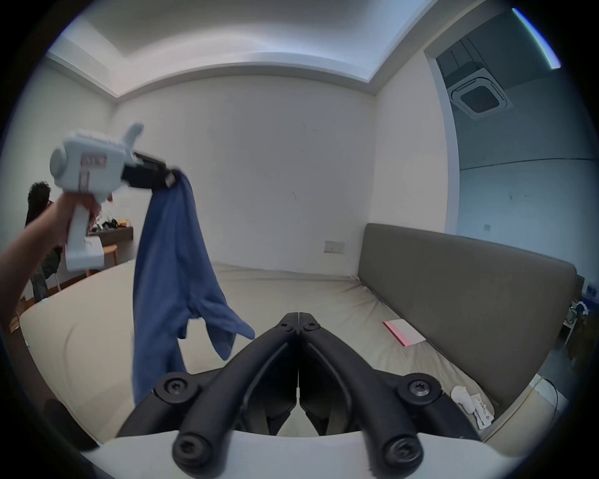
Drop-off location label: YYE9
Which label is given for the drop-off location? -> YYE9
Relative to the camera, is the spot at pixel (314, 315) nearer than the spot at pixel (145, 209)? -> yep
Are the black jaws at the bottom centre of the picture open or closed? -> The jaws are closed, with their tips together.
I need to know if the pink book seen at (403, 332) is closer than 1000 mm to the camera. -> yep
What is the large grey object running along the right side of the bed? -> A padded headboard
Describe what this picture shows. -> A wide-angle view of a room with a large cream-coloured bed, where a hand on the left uses a white gripper device to hold up a piece of blue fabric.
